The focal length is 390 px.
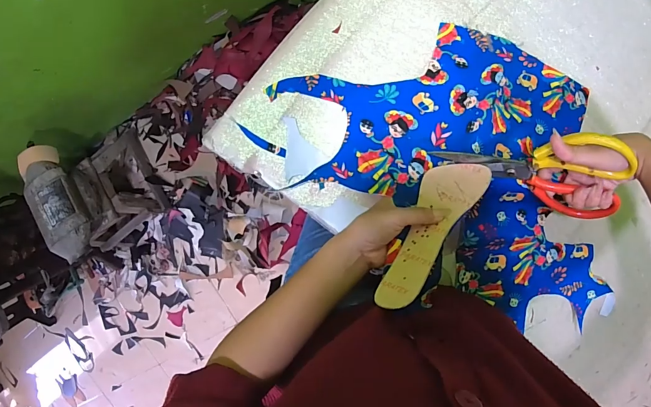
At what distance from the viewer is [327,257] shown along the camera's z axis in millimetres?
375

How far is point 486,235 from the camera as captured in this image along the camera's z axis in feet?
1.33

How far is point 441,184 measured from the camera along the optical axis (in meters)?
0.39

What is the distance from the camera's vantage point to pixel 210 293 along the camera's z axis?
3.989 feet

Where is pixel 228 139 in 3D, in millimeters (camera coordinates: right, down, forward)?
(-110, -74, 425)

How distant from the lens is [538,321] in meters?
0.44

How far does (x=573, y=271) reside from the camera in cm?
42.3

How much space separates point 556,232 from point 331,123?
312mm

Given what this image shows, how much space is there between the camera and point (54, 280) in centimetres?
97.4

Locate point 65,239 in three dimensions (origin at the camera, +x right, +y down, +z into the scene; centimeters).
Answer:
(-57.5, 5.7, 70.2)

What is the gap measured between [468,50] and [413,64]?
6.7 centimetres

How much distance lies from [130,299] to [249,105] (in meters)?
1.12

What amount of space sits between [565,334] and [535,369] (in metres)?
0.26

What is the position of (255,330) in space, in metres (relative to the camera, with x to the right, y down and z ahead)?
(-0.067, 0.115, 0.338)

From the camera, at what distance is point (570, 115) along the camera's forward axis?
401 mm

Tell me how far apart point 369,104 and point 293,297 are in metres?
0.22

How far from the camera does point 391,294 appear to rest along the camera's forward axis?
0.33m
